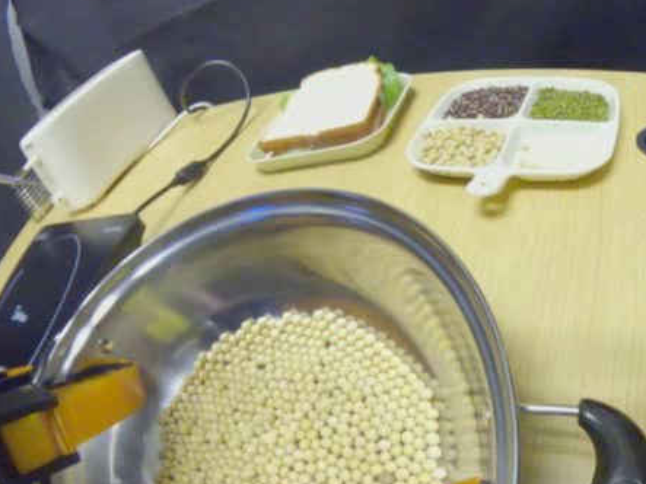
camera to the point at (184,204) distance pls 50 cm.
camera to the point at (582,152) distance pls 29 cm.
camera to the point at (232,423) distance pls 25 cm.
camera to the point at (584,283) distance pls 23 cm.
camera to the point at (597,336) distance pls 20 cm.
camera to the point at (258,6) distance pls 65 cm.
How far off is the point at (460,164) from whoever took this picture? 33 cm.
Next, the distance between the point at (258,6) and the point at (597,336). 70 cm.
